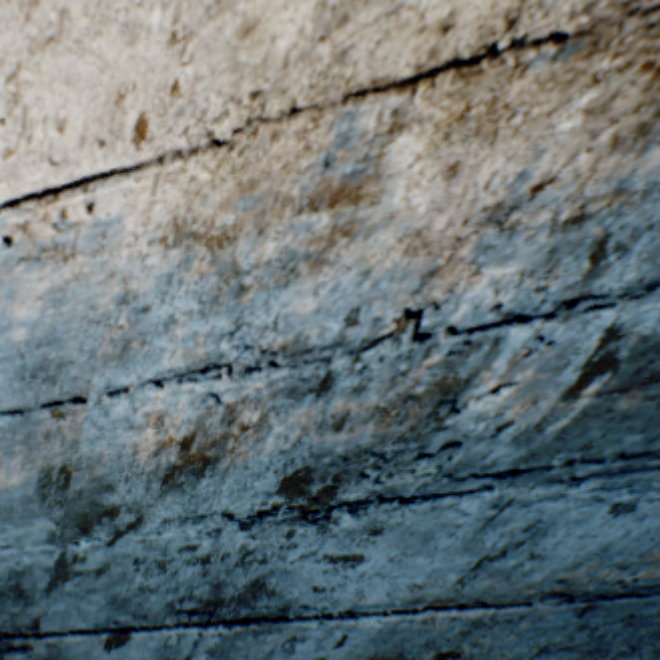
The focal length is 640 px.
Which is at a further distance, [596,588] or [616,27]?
[596,588]

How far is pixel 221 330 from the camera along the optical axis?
2.36 ft

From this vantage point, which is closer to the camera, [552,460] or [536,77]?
[536,77]

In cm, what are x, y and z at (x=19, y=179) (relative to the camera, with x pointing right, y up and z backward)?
(-31, 15, -60)

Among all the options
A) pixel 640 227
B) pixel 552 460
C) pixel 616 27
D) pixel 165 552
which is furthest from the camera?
pixel 165 552

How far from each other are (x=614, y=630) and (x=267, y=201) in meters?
0.87

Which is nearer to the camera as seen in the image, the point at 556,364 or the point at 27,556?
the point at 556,364

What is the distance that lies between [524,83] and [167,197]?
34 cm

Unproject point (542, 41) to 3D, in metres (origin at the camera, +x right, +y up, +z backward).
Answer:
(0.17, 0.24, -0.54)

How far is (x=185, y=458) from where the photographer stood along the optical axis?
0.85 m

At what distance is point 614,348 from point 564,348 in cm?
5

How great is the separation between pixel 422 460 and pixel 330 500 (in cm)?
14

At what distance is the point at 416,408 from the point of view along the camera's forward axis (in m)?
0.79

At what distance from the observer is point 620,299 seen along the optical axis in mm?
698

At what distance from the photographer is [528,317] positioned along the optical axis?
711 millimetres

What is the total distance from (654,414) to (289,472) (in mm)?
431

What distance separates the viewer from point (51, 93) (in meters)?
0.55

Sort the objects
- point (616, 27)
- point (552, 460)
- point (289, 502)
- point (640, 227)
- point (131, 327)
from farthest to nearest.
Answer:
point (289, 502) → point (552, 460) → point (131, 327) → point (640, 227) → point (616, 27)

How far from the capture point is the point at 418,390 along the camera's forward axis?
2.54ft

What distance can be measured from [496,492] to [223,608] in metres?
0.50

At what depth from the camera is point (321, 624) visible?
109 cm

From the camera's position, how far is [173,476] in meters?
0.87

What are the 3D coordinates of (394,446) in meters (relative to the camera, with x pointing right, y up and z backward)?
(0.07, -0.14, -0.83)
